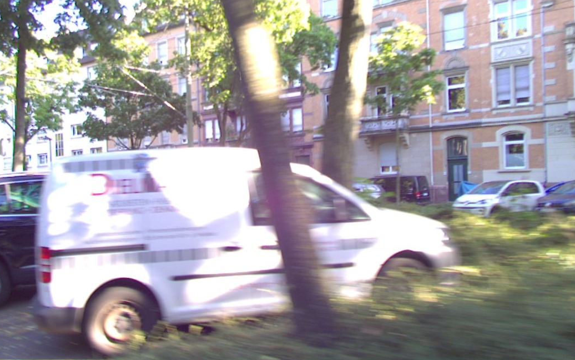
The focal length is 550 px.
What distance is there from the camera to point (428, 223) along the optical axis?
5495 mm

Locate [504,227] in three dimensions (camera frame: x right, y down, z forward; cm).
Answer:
(302, 65, 798)

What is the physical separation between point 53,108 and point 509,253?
39.2 m

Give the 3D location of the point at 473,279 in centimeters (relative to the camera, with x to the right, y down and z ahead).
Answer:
(203, 106, 623)

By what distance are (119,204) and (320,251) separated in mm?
1855

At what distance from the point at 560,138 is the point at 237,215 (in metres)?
31.0

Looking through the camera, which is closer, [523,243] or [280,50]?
[280,50]

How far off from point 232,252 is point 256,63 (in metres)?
2.14

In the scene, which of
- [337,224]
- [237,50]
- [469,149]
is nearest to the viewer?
[237,50]

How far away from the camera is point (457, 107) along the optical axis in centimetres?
3903

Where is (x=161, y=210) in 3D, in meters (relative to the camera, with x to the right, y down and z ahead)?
(-1.11, 0.26, 4.76)

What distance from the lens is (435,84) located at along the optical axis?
21.5 meters

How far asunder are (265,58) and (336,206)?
237 centimetres

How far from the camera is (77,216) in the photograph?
459 centimetres

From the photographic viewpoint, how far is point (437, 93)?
71.3 ft

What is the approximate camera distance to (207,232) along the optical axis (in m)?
4.85

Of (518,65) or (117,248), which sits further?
(518,65)

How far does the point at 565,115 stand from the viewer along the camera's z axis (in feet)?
103

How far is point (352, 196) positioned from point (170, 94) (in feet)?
97.2

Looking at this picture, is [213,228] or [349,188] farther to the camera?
[349,188]

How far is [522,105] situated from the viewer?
3308 cm

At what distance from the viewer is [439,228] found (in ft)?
18.4

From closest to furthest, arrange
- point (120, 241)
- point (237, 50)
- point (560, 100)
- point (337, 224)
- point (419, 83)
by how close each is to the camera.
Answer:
point (237, 50), point (120, 241), point (337, 224), point (419, 83), point (560, 100)
